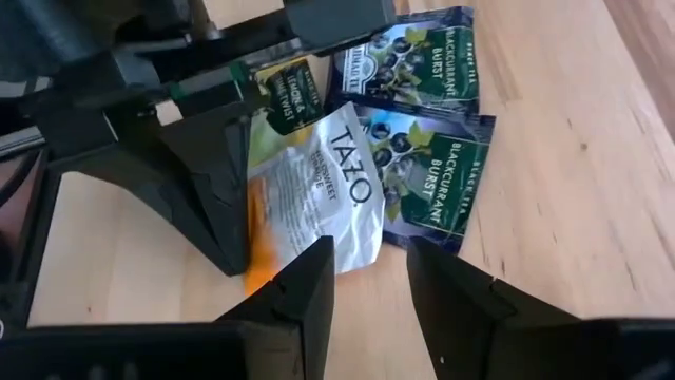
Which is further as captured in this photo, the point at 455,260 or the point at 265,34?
the point at 265,34

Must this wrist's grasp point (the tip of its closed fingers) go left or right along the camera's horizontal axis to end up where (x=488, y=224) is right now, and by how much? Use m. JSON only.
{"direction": "right", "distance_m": 0.049}

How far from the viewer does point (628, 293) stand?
121 millimetres

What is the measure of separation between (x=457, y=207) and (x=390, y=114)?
54mm

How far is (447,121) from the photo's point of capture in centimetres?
15.5

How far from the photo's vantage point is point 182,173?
0.140 metres

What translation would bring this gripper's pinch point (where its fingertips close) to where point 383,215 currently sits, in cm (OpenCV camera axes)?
(0.6, -0.8, 3.9)

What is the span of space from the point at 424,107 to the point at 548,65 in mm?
60

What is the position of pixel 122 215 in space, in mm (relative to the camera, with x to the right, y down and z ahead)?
(-124, 14, 190)

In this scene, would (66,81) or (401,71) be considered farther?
(401,71)

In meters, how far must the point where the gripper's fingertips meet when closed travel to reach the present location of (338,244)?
0.039

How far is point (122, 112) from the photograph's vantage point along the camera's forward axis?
11.9 centimetres

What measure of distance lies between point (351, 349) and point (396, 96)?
0.377 feet

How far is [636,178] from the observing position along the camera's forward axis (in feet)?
0.435

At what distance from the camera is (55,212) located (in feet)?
0.670

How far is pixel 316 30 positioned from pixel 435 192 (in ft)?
0.261

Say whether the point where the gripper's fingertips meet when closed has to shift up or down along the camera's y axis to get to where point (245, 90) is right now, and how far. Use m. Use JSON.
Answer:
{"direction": "up", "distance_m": 0.056}

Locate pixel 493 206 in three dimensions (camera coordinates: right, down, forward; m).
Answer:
(0.062, 0.006, 0.143)

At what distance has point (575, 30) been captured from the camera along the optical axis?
0.160 meters

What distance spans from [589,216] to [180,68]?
16.2 cm

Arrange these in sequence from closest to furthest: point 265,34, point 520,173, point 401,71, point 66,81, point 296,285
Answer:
point 296,285
point 66,81
point 265,34
point 520,173
point 401,71

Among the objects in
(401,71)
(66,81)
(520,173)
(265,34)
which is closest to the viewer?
(66,81)

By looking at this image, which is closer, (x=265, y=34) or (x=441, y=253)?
(x=441, y=253)

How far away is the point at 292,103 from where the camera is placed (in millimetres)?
182

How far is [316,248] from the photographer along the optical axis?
3.72 inches

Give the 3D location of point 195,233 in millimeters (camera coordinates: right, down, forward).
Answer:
(-64, 18, 148)

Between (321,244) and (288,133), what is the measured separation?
0.304 feet
